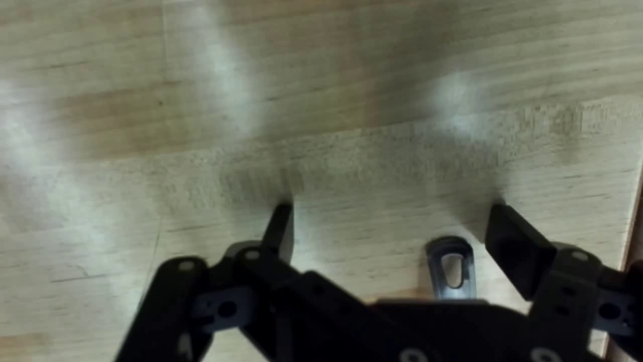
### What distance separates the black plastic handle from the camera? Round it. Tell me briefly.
Along the camera's viewing axis, the black plastic handle is 16 cm out.

